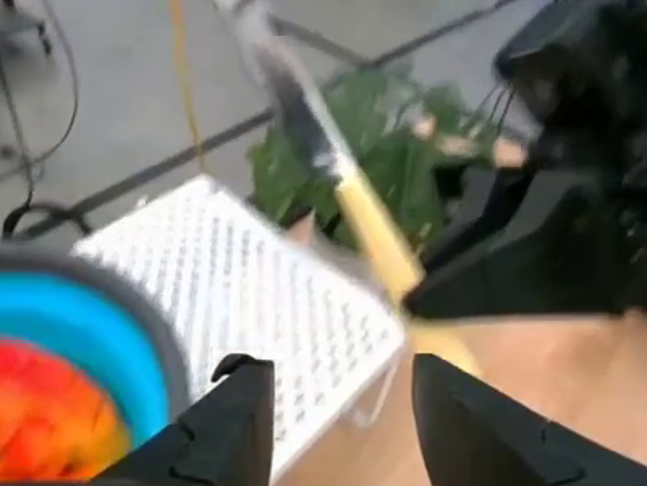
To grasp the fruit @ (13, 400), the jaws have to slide left.
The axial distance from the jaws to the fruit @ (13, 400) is 10.0 centimeters.
